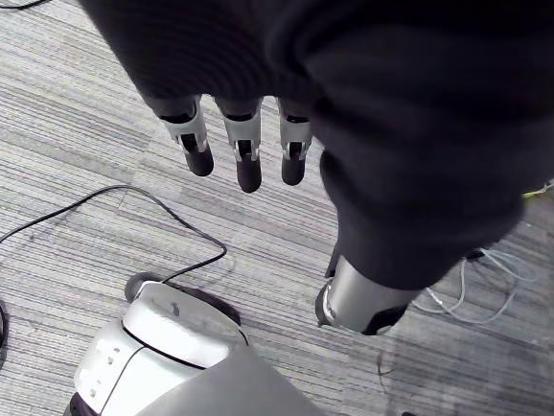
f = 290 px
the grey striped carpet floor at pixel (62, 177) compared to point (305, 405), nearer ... point (305, 405)
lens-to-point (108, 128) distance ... 56.4 centimetres
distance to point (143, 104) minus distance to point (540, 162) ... 55.4 centimetres
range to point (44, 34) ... 59.1 centimetres
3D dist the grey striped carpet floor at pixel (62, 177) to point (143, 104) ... 20.5 centimetres
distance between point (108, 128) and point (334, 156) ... 61.8 centimetres
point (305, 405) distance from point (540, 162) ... 15.5 centimetres
